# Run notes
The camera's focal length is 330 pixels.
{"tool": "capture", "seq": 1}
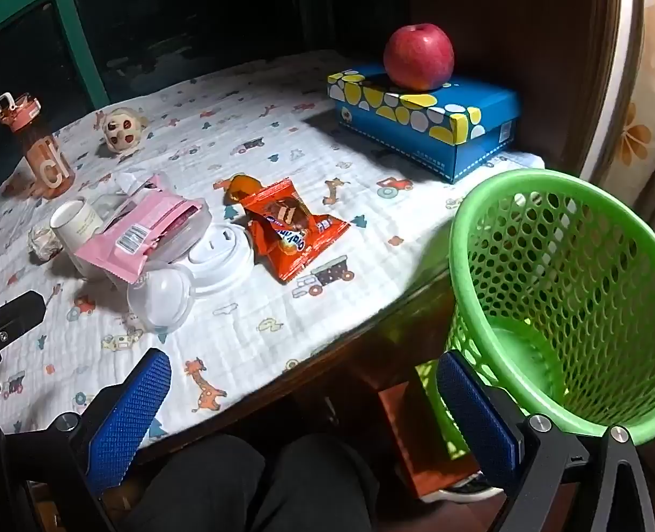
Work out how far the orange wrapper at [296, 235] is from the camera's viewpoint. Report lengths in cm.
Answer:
29.0 centimetres
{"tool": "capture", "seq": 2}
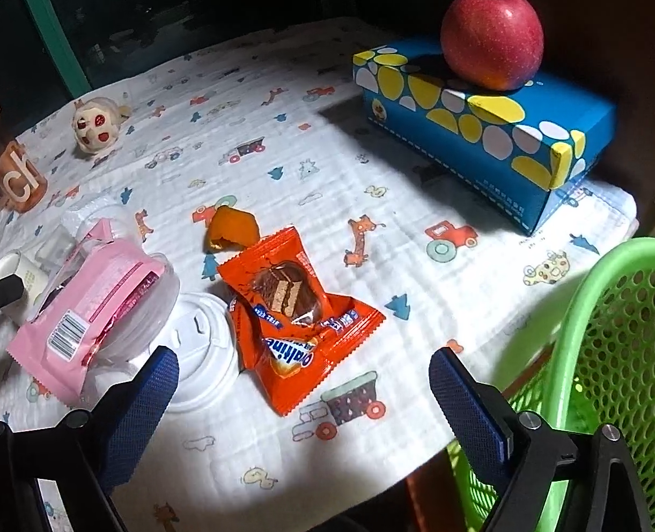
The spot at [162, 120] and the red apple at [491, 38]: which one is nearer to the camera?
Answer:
the red apple at [491, 38]
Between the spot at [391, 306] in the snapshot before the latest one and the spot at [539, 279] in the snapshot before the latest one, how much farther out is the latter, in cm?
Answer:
9.4 centimetres
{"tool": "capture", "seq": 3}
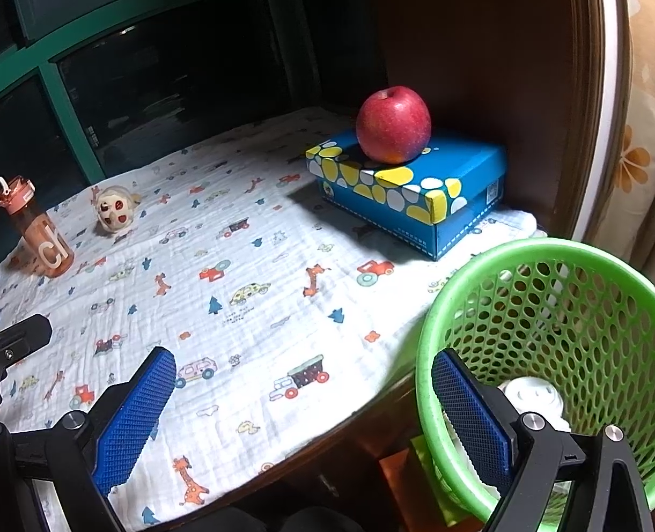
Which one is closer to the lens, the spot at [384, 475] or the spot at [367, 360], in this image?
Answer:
the spot at [367, 360]
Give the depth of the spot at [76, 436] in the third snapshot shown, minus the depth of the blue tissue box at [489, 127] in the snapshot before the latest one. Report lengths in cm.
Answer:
-14.1 centimetres
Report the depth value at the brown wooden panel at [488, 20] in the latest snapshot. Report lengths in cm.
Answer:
26.6 centimetres
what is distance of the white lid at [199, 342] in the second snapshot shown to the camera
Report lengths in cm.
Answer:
19.9 centimetres
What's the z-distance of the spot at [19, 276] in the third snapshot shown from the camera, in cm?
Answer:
53.4 centimetres
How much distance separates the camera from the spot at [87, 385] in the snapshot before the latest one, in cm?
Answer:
16.0 centimetres
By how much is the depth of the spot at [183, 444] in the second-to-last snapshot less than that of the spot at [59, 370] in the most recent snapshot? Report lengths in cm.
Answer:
15.3 centimetres
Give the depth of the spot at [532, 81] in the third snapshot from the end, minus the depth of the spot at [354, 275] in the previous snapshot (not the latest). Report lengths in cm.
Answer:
8.1 centimetres
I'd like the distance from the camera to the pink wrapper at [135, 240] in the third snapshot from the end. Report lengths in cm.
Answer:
26.6 centimetres
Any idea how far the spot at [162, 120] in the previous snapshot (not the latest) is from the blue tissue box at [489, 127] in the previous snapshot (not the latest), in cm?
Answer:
46.4 centimetres
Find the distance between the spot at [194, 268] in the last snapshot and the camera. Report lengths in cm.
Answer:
44.0 centimetres
